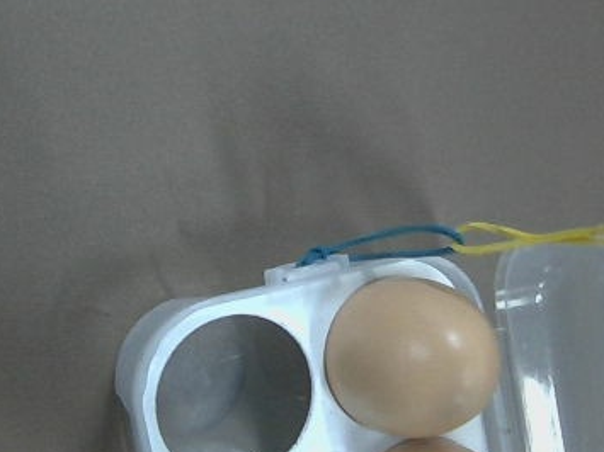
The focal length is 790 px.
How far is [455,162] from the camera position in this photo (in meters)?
0.270

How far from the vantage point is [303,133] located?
0.809ft

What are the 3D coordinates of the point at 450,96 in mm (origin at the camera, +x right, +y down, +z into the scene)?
(50, -44, 270)

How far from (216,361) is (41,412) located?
4.9 centimetres

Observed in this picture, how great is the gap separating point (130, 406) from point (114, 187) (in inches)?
2.38

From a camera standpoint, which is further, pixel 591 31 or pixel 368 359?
pixel 591 31

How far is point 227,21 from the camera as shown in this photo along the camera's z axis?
237mm

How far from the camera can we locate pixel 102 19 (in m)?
0.223

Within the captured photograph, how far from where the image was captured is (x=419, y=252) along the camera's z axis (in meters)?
0.261

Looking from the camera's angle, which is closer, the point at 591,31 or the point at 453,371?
the point at 453,371

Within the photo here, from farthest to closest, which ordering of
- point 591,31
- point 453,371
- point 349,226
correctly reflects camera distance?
point 591,31, point 349,226, point 453,371

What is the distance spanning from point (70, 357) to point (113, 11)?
0.097 meters

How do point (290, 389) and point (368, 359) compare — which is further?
point (290, 389)

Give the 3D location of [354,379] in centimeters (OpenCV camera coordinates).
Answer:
(1.4, 4.1, 20.9)

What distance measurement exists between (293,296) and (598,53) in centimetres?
16.5

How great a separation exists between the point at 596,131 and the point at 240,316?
6.23 inches

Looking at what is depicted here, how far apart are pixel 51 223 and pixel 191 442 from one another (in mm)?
73

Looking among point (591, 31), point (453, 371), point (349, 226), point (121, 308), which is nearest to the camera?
point (453, 371)

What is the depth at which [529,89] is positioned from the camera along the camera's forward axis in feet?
0.932

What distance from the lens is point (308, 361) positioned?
8.48 inches

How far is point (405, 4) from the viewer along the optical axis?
10.38 inches

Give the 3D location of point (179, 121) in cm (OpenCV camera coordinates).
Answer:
(-3.5, -3.0, 23.0)

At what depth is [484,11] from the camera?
0.277 metres
